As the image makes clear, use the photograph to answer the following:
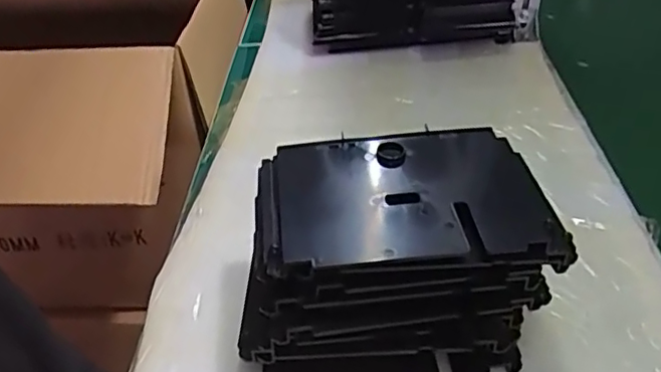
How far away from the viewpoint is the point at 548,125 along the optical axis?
2.219 feet

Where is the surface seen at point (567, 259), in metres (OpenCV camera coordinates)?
(0.151, 0.047, 0.391)

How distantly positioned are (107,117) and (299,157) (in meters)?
0.344

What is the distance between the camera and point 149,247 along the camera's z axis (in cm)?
84.0

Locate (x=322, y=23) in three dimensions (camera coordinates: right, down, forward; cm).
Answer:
(-1.1, -22.9, 86.1)

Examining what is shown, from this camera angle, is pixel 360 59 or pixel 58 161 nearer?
pixel 58 161

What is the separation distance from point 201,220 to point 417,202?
0.271m

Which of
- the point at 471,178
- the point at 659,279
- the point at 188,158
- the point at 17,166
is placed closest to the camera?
the point at 471,178

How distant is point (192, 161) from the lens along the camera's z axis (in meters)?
0.774

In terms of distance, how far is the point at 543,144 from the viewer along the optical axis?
2.125 ft

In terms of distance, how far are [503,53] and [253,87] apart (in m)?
0.337

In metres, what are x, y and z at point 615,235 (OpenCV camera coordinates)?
(0.248, 0.043, 0.533)

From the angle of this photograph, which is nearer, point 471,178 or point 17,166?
point 471,178

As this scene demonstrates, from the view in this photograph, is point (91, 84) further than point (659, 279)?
Yes

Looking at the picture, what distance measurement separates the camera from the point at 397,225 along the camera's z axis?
1.308 feet

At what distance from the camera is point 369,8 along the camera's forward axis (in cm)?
88.0

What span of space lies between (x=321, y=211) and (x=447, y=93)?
0.393 m

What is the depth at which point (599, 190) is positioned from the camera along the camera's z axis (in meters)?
0.575

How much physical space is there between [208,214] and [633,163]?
2.018ft

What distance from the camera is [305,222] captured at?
1.297ft

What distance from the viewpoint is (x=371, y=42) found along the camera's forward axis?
0.901 metres

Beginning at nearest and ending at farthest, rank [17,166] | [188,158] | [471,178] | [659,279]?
1. [471,178]
2. [659,279]
3. [17,166]
4. [188,158]

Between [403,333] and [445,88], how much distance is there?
424mm
